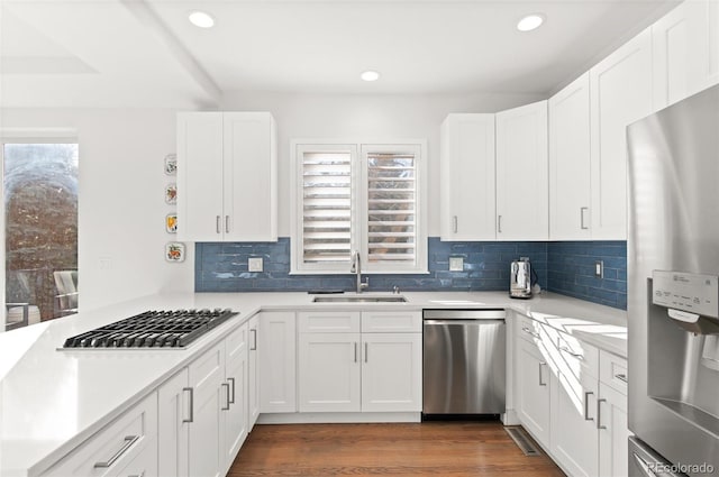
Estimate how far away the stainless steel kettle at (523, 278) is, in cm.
300.4
